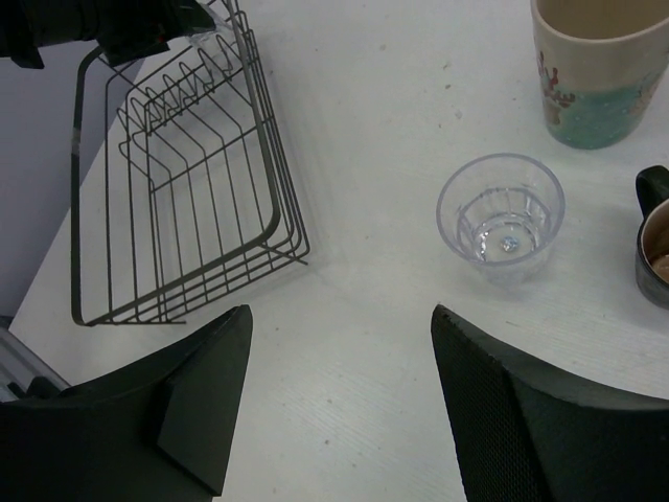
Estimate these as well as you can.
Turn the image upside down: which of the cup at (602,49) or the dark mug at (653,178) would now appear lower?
The cup.
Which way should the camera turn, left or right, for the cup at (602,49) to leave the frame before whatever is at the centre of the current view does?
Left.
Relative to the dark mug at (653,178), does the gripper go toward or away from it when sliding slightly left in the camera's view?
Away from.
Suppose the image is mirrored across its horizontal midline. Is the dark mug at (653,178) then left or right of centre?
Right.
